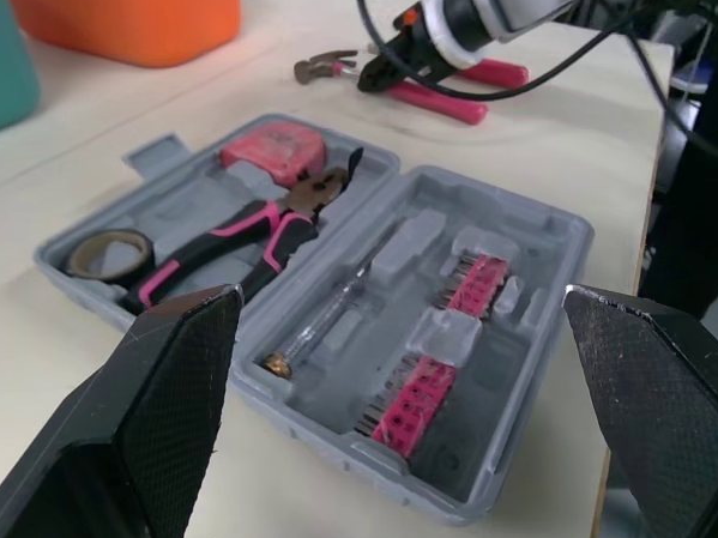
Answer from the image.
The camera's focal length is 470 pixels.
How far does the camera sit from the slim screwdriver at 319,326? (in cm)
22.6 cm
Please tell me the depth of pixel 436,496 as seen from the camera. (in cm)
16.2 cm
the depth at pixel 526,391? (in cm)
19.9 cm
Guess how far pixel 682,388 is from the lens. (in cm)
6.6 cm
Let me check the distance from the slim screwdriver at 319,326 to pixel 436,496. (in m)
0.093 m
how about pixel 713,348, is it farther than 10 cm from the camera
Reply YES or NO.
NO
